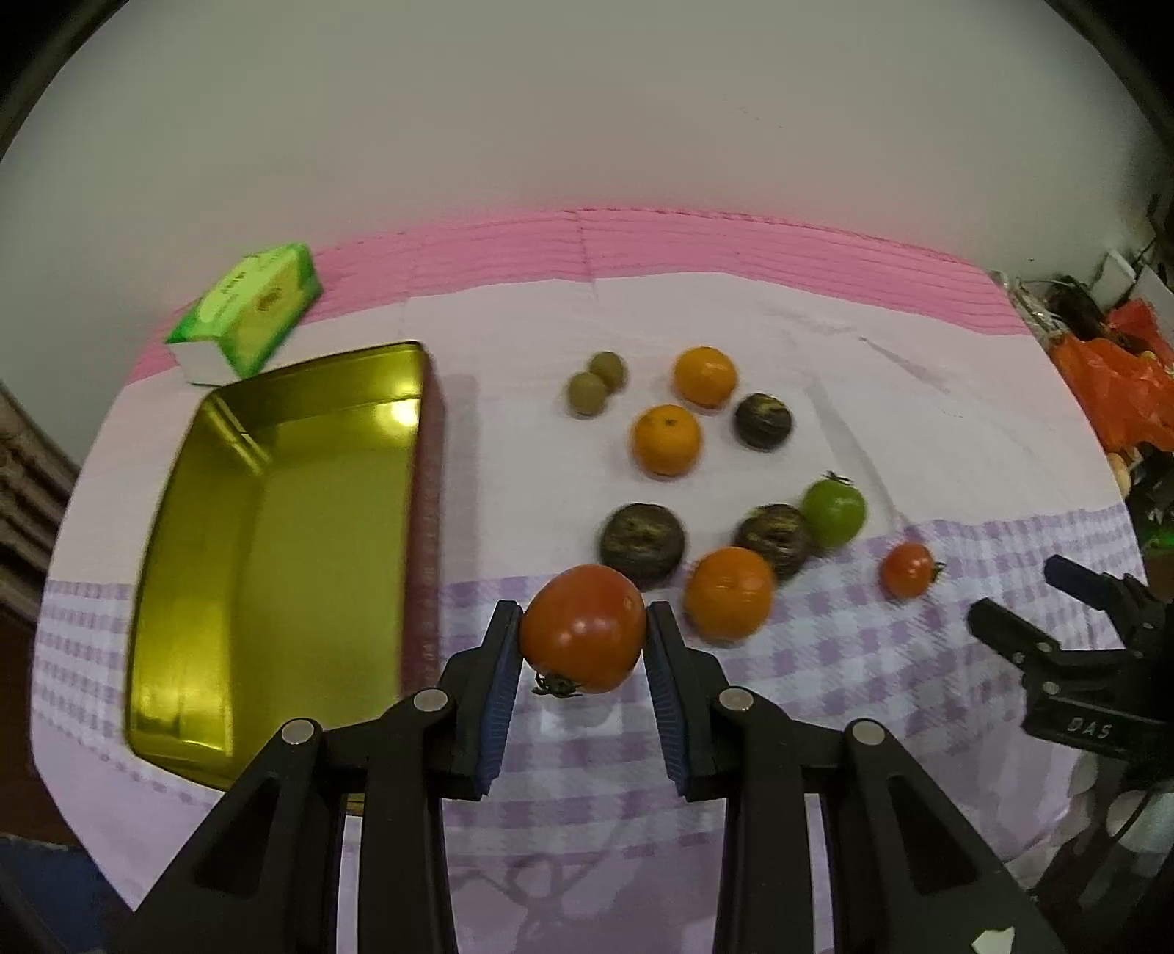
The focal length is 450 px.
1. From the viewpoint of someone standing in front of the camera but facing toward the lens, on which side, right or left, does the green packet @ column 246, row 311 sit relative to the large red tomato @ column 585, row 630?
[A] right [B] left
A
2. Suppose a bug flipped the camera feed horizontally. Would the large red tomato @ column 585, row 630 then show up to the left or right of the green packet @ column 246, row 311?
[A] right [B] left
B
